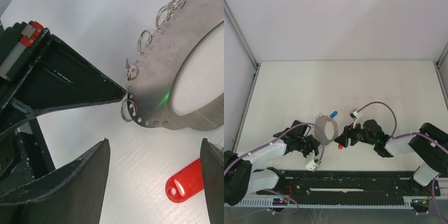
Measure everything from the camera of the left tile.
Of the spot at pixel (102, 5) and the spot at pixel (27, 106), the lower depth value goes to the spot at pixel (27, 106).
The red key at (186, 180) appears at a camera distance of 0.182 m.
The estimated depth of the spot at pixel (134, 129) from the camera is 0.234 m.
From where the picture was taken, the spot at pixel (122, 170) is about 0.231 m away.
The spot at pixel (175, 4) has a depth from the camera of 0.245 m.
The spot at pixel (134, 41) sits 0.270 m from the camera.
